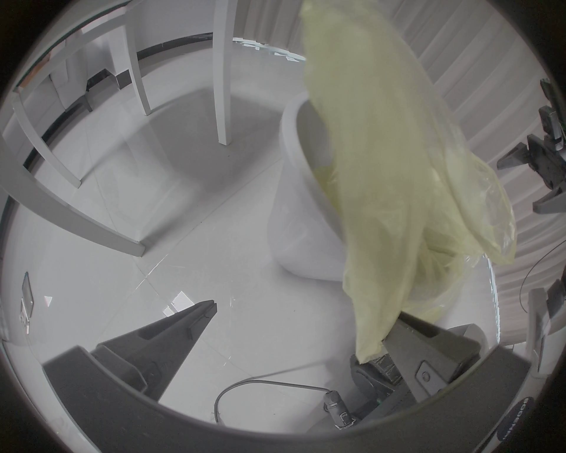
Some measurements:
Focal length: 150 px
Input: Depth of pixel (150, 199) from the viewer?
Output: 0.276 metres
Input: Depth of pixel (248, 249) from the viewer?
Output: 0.297 metres
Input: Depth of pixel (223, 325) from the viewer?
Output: 0.239 metres
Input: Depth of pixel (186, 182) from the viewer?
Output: 0.310 metres
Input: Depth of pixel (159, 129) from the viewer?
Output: 0.340 metres
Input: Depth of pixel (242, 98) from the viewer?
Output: 0.463 metres
